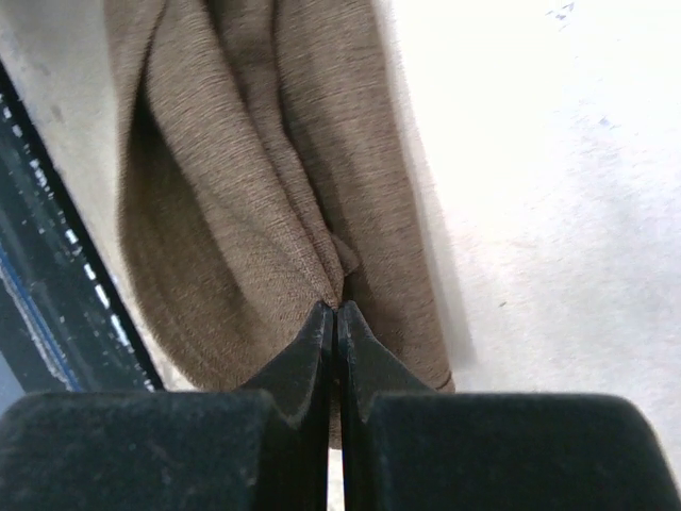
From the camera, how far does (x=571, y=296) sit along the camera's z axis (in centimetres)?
16.4

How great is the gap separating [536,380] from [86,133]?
22.8 centimetres

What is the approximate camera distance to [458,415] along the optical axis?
1.28 inches

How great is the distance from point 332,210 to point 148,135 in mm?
76

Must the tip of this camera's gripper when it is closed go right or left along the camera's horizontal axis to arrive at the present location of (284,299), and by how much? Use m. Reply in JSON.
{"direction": "left", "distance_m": 0.019}

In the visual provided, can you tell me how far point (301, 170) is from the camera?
0.551 feet

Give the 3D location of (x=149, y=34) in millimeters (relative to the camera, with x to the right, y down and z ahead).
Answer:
(-65, -75, 156)

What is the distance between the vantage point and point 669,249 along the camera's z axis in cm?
14.8

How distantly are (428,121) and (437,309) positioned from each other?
0.072 metres

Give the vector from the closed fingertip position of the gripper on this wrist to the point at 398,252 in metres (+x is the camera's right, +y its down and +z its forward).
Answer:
(0.023, -0.019, 0.022)

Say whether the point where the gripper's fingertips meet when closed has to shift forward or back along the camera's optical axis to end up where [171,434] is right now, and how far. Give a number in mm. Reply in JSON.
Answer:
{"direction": "back", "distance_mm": 118}

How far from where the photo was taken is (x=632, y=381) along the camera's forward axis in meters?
0.167

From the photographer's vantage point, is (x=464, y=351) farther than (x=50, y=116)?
No

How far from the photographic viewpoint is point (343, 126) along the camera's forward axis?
164 mm

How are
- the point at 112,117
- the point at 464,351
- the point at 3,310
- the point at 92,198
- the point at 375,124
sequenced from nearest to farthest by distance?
the point at 375,124
the point at 464,351
the point at 112,117
the point at 92,198
the point at 3,310

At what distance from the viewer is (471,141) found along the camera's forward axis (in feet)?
0.520

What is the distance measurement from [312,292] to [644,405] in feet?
0.425

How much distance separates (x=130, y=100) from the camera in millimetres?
166

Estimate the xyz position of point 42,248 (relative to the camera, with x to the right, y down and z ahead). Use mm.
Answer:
(-165, -4, 254)

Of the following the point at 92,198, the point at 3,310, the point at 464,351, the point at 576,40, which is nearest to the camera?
the point at 576,40

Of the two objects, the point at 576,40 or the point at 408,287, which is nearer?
the point at 576,40

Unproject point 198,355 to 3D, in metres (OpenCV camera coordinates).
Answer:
(-0.061, 0.043, 0.198)

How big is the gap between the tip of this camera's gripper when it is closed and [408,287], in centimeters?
3.7

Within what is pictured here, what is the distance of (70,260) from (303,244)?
162 millimetres

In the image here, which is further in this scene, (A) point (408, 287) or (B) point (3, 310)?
(B) point (3, 310)

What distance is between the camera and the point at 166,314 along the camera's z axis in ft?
0.636

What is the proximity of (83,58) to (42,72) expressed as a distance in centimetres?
2.9
